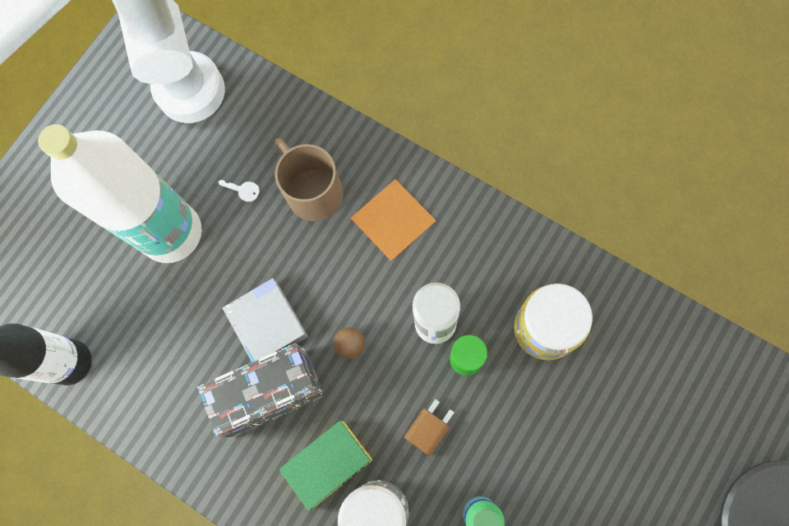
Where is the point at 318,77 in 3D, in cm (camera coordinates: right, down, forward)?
(-21.7, -53.0, 204.8)

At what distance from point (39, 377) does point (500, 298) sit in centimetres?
57.3

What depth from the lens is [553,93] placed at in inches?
78.76

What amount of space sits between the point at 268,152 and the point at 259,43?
1207 mm

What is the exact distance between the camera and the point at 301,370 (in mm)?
845

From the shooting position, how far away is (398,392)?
35.93 inches

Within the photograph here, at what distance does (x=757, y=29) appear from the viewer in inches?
79.37

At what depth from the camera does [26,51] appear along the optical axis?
2.116 meters

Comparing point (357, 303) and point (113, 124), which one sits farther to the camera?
point (113, 124)

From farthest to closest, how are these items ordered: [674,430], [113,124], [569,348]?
[113,124] > [674,430] > [569,348]

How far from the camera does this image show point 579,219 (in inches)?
75.16

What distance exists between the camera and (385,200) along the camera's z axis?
3.193ft

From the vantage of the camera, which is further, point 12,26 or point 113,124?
point 113,124

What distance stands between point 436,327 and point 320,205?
0.778ft

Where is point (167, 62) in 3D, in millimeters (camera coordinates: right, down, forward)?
(-278, -245, 877)

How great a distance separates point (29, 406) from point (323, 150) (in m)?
1.381

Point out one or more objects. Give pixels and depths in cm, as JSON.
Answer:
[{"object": "plug", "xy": [428, 430], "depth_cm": 88.3}, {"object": "ball", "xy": [348, 343], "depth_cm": 89.1}]

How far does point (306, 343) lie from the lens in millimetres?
934
